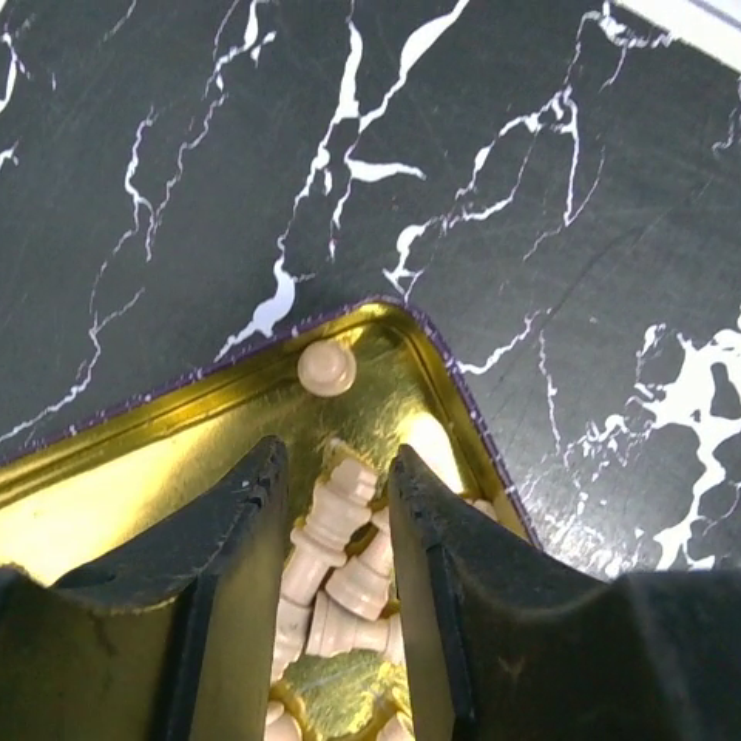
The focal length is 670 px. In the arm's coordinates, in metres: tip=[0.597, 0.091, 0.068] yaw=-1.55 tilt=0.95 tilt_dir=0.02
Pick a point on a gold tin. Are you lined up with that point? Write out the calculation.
Gold tin: at (65, 502)
Going straight down, the gripper lands at: (337, 450)
Error right in the picture ≈ -0.078 m
Error up in the picture ≈ -0.015 m
Picture right, in the arm's axes = (cos(yaw), sin(yaw)) = (cos(-1.55), sin(-1.55)) = (0.021, -1.000)
Picture up, in the arm's axes = (-sin(yaw), cos(yaw)) = (1.000, 0.021)
Move = error right × picture right + error up × picture up = -0.078 × (0.021, -1.000) + (-0.015) × (1.000, 0.021) = (-0.017, 0.078) m
Goal = tip + move = (0.597, 0.091) + (-0.017, 0.078) = (0.580, 0.169) m
Distance to move = √((-0.017)² + 0.078²) = 0.080 m
Lined up (within 0.02 m)? 0.080 ≥ 0.02, so no
